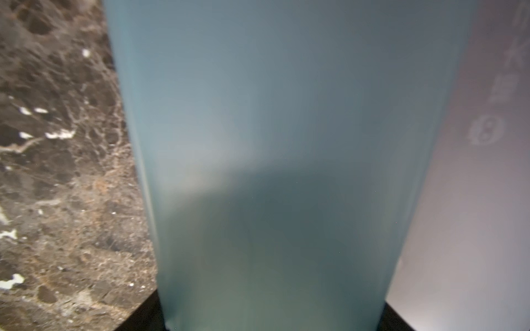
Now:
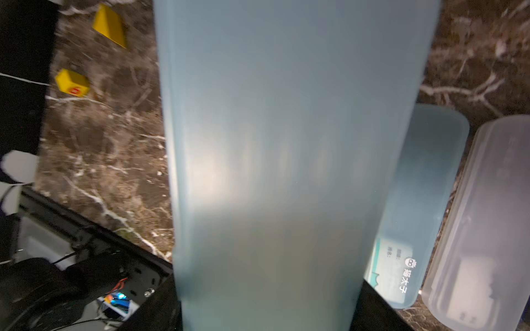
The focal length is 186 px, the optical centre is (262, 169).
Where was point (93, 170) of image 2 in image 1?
out of view
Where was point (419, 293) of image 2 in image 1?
out of view
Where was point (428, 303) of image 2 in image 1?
out of view
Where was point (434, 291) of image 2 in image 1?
out of view
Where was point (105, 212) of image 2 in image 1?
out of view
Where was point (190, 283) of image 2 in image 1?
moved
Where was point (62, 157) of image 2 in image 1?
out of view
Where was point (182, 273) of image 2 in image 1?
moved
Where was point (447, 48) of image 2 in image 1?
out of view
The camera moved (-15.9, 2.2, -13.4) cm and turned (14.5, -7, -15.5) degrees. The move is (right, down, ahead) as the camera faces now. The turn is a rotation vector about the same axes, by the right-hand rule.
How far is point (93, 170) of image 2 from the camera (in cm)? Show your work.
Same point in image 1: out of view, so can't triangulate
Estimated depth ≈ 36.0 cm
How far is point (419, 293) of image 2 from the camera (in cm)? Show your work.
Same point in image 1: out of view, so can't triangulate
Estimated depth ≈ 22.0 cm
